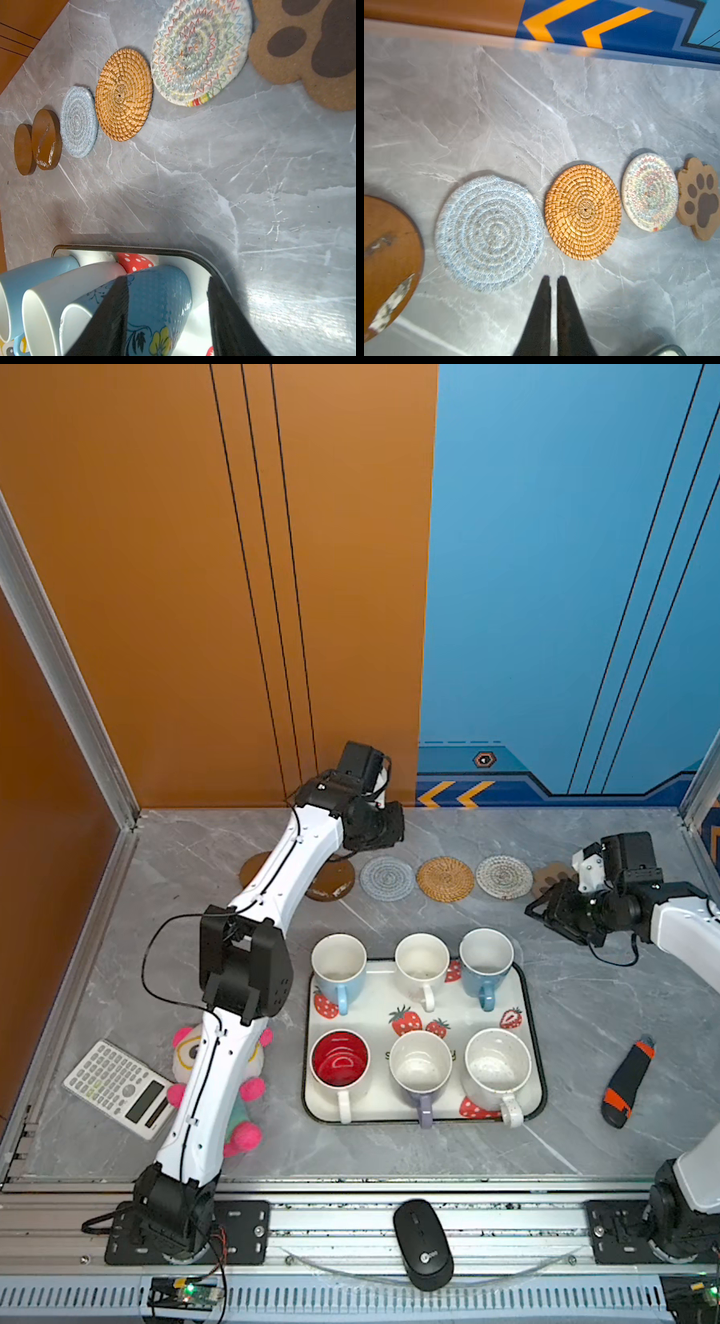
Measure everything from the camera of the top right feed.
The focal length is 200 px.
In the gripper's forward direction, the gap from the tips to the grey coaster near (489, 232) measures 0.093 m.
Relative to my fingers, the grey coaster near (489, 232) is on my left.
